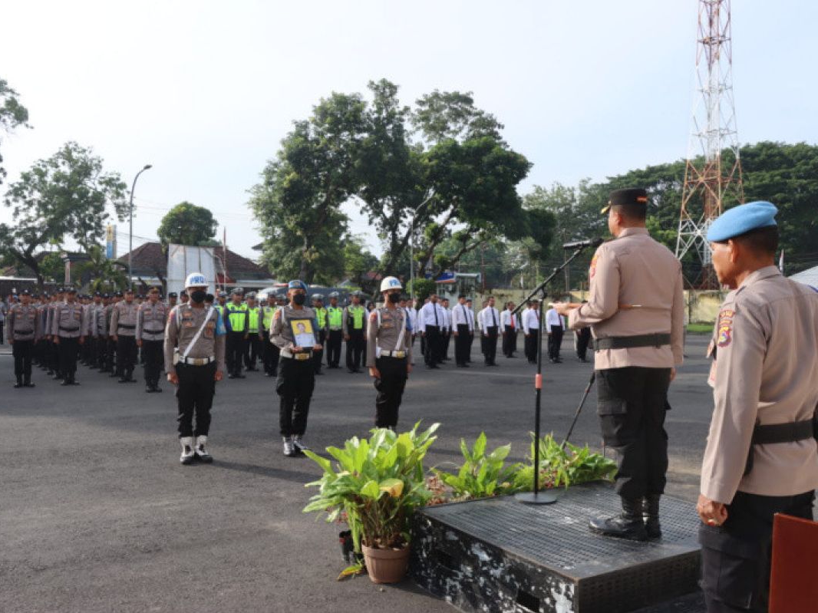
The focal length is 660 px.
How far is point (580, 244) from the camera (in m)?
4.180
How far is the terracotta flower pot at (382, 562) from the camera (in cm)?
409.0
